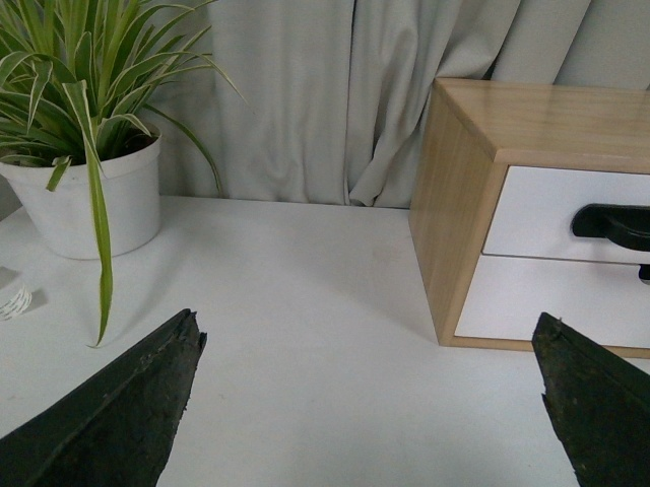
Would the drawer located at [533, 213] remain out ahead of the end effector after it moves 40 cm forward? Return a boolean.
False
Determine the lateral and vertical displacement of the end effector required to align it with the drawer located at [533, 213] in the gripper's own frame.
Right: 15.3 cm, then down: 6.3 cm
